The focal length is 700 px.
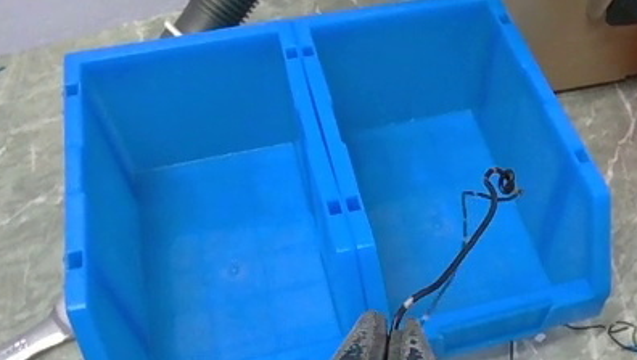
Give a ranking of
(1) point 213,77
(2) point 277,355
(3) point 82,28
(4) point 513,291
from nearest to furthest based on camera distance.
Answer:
(2) point 277,355 < (4) point 513,291 < (1) point 213,77 < (3) point 82,28

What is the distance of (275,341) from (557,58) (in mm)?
317

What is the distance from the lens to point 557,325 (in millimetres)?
455

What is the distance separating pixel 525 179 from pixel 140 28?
39.9 cm

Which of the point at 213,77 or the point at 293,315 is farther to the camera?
the point at 213,77

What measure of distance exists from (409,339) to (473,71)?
1.503 feet

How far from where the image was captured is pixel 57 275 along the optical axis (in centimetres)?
52.0

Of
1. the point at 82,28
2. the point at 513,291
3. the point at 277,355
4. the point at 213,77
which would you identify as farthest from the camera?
the point at 82,28

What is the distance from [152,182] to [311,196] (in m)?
0.130

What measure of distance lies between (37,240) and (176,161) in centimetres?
11.5

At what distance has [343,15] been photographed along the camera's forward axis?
507mm

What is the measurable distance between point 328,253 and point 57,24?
407mm

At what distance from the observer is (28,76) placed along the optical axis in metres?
0.660

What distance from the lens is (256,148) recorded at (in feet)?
1.887

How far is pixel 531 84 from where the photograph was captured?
451mm

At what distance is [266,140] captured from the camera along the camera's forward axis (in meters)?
0.571

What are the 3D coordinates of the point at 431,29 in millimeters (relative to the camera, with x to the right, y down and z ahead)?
(85, -111, 520)

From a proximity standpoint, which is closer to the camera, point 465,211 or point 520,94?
point 520,94

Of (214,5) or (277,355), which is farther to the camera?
(214,5)

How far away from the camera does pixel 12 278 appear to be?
0.521m

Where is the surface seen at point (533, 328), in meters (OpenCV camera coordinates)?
(0.137, 0.095, 0.424)

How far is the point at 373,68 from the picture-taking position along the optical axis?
53.7 cm

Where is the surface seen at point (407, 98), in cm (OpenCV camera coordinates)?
(7.4, -6.5, 56.7)
